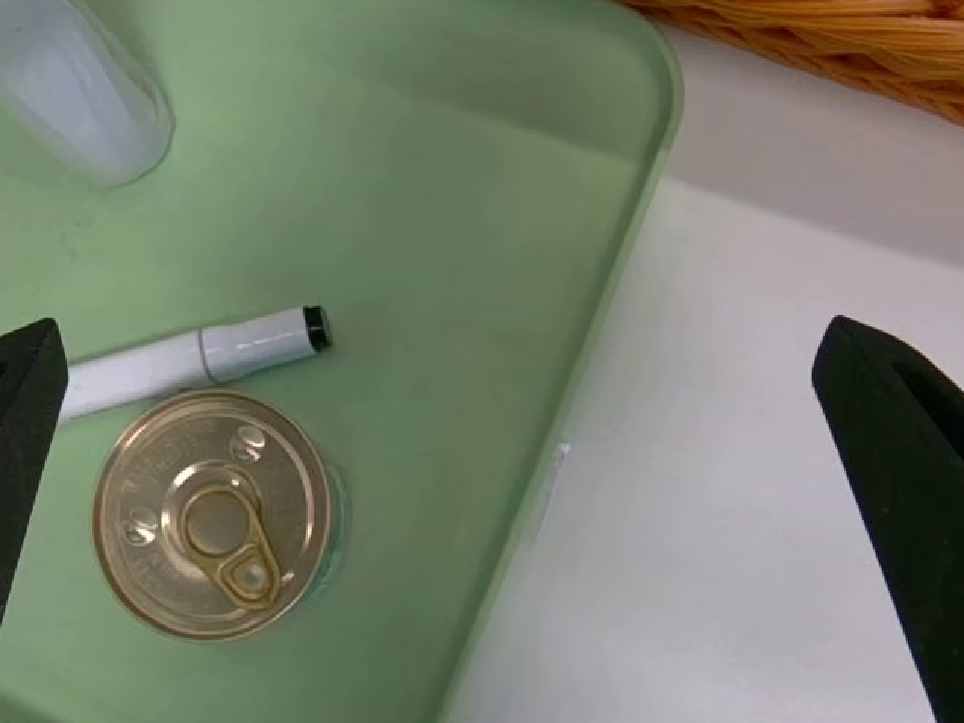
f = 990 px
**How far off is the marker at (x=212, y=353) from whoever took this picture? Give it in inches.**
11.4 inches

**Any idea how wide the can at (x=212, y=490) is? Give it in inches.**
2.6 inches

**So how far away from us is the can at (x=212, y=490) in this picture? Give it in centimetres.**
26.2 centimetres

